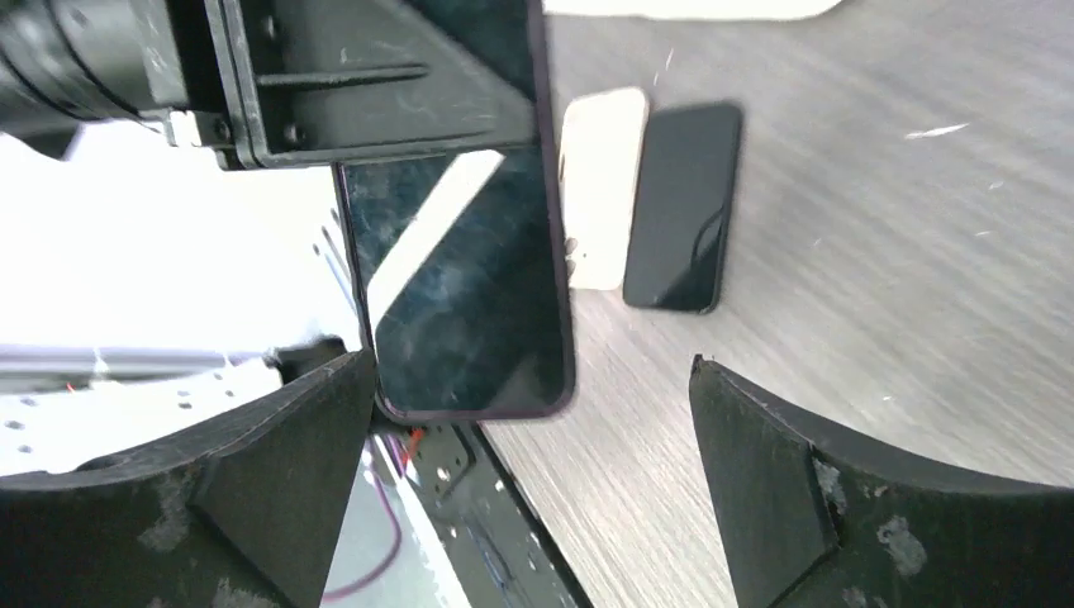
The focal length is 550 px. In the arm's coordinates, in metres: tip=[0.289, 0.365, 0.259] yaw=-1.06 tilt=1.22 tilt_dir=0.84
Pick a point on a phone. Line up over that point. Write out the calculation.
Phone: pixel (688, 170)
Spot straight below the gripper: (799, 398)
Offset right in the picture ~ -0.055 m
Offset up in the picture ~ 0.159 m
Picture right, in the arm's axes = (cos(yaw), sin(yaw)) = (cos(-1.06), sin(-1.06)) = (0.489, -0.872)
Picture up, in the arm's axes = (-sin(yaw), cos(yaw)) = (0.872, 0.489)
Move = offset right * picture right + offset up * picture up = -0.055 * (0.489, -0.872) + 0.159 * (0.872, 0.489) = (0.112, 0.126) m
Goal = tip + move = (0.289, 0.365) + (0.112, 0.126) = (0.401, 0.491) m
Distance to move = sqrt(0.112**2 + 0.126**2) = 0.169 m
Lined up to begin with (within 0.02 m)? 0.169 >= 0.02, so no
